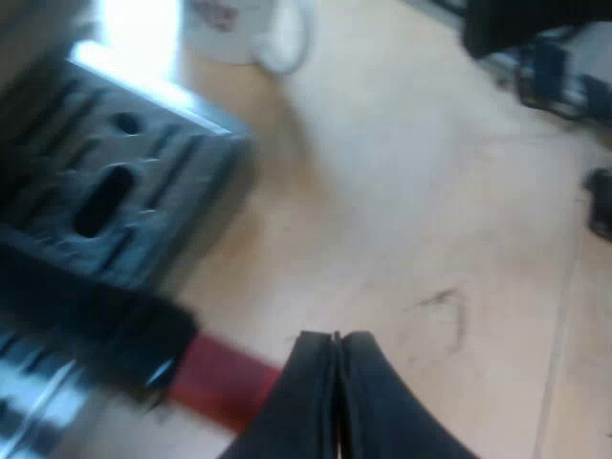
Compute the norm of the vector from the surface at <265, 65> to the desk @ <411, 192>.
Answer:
approximately 15.8 cm
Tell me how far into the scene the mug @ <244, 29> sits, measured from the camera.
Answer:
approximately 45.4 cm
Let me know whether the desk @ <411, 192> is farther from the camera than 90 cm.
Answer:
no
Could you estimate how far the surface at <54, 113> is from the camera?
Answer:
approximately 33.8 cm
